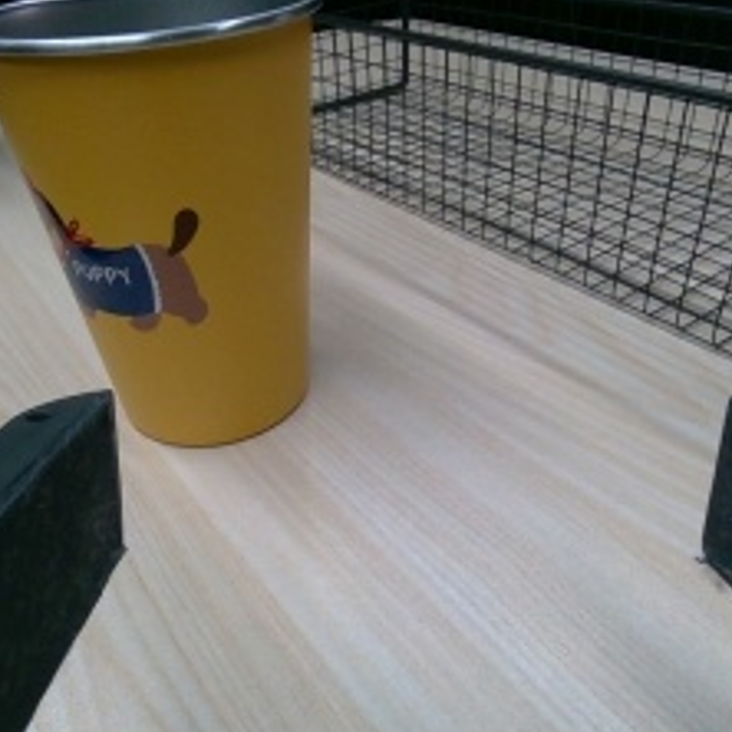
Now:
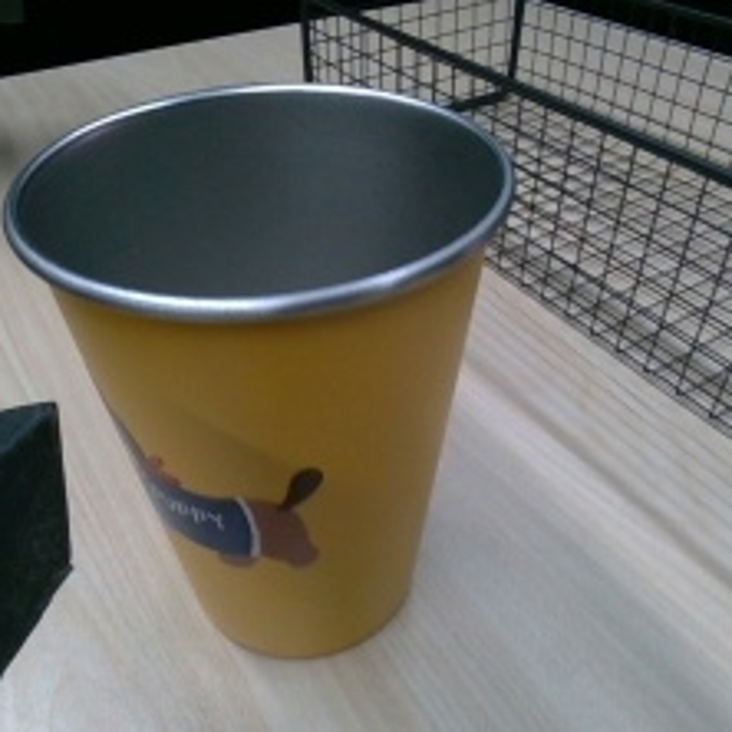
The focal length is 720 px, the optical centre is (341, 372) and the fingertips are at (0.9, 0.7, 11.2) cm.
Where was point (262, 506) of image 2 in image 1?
[156, 250]
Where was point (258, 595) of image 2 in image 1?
[167, 371]
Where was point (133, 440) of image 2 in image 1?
[53, 211]
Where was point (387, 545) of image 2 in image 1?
[268, 318]
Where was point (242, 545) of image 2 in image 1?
[146, 302]
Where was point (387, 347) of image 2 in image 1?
[233, 92]
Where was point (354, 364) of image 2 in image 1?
[205, 102]
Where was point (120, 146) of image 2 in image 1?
[45, 17]
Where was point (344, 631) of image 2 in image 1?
[246, 418]
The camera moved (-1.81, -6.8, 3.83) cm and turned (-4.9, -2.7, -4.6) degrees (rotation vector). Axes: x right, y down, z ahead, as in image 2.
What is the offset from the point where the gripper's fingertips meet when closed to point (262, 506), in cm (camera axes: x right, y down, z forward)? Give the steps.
In image 1: (156, 250)
Lens distortion: small
Corrected for the turn = (156, 250) rotated by (4.9, 2.7, 4.6) degrees = (201, 174)
Parallax in y = 174 − 506 = -332 px
Pixels from centre = 174 − 372 = -198 px
Depth = (focal length × move down − pixels from centre × move ahead) ÷ parallax = (720 × (-6.8) − (-198) × 3.83) ÷ (-332) = (-4896 − (-758.34)) ÷ (-332) = -4137.66 ÷ (-332) = 12.5 cm
Right of the camera = (x − centre x) × depth ÷ focal length = (262 − 341) × 12.5 ÷ 720 = -1.4 cm
Down from the camera = (y − centre y) × depth ÷ focal length = (506 − 372) × 12.5 ÷ 720 = 2.3 cm
Offset = (right, down, depth) − fingertips = (-1.4, 2.3, 12.5) − (0.9, 0.7, 11.2) = (-2.3, 1.6, 1.3) cm
Between the fingers? no
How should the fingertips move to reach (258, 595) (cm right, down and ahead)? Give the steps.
In image 1: (167, 371)
Lens distortion: small
Corrected for the turn = (167, 371) rotated by (4.9, 2.7, 4.6) degrees = (205, 297)
Parallax in y = 297 − 595 = -298 px
Pixels from centre = 297 − 372 = -75 px
Depth = (focal length × move down − pixels from centre × move ahead) ÷ parallax = (720 × (-6.8) − (-75) × 3.83) ÷ (-298) = (-4896 − (-287.25)) ÷ (-298) = -4608.75 ÷ (-298) = 15.5 cm
Right of the camera = (x − centre x) × depth ÷ focal length = (258 − 341) × 15.5 ÷ 720 = -1.8 cm
Down from the camera = (y − centre y) × depth ÷ focal length = (595 − 372) × 15.5 ÷ 720 = 4.8 cm
Offset = (right, down, depth) − fingertips = (-1.8, 4.8, 15.5) − (0.9, 0.7, 11.2) = (-2.7, 4.1, 4.3) cm
Between the fingers? no
